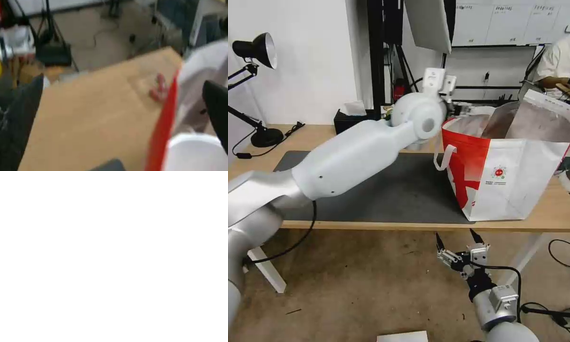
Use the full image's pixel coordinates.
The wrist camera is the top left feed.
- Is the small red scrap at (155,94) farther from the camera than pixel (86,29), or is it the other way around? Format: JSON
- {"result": "pixel (86,29)"}
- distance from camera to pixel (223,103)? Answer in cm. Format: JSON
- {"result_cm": 11.1}
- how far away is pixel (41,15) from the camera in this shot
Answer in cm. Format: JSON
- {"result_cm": 264.6}
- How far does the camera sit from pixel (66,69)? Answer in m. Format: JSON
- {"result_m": 1.988}
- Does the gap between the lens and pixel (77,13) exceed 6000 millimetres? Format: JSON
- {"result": false}
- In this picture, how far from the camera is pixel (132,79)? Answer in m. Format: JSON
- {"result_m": 0.682}
